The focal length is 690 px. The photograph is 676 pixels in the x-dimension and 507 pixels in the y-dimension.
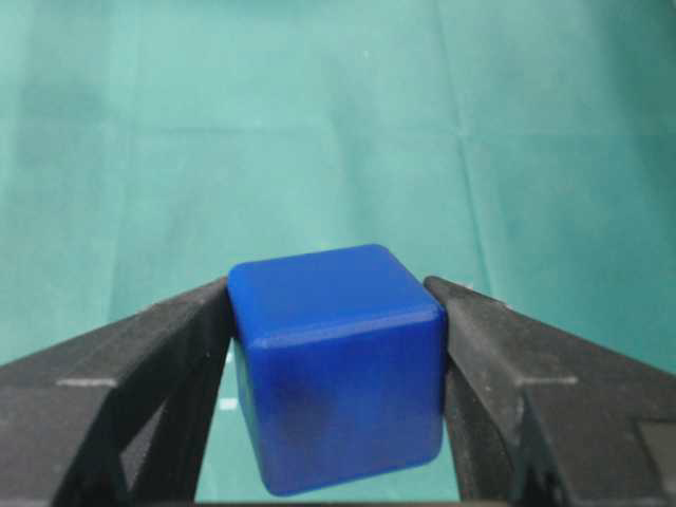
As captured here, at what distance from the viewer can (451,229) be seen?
1.498ft

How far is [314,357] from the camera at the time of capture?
0.412 feet

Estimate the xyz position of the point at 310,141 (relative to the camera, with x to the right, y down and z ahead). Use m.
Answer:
(-0.016, -0.084, 0.469)

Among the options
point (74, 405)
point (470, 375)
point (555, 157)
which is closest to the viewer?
point (74, 405)

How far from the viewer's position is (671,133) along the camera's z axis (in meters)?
0.514

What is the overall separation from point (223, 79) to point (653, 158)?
0.315 m

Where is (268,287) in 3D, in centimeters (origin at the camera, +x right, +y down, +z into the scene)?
(-1.3, 0.5, 13.7)

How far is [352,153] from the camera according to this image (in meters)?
0.470

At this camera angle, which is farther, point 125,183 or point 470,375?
point 125,183

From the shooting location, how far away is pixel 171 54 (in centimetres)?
48.2

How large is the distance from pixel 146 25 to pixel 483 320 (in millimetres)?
444

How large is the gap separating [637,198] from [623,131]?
56mm

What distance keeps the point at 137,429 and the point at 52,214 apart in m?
0.364

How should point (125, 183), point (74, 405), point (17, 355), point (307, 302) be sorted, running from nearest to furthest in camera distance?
point (74, 405) → point (307, 302) → point (17, 355) → point (125, 183)

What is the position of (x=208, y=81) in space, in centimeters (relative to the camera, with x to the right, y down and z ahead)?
(-8.7, -12.6, 47.7)

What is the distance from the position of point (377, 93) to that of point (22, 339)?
0.932 ft

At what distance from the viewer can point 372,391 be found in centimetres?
13.2

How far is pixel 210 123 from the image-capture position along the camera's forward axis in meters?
0.464

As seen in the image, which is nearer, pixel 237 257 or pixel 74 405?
pixel 74 405

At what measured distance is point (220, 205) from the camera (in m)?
0.441

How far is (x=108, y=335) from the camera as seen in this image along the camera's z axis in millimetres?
107

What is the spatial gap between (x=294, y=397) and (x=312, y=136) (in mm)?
360
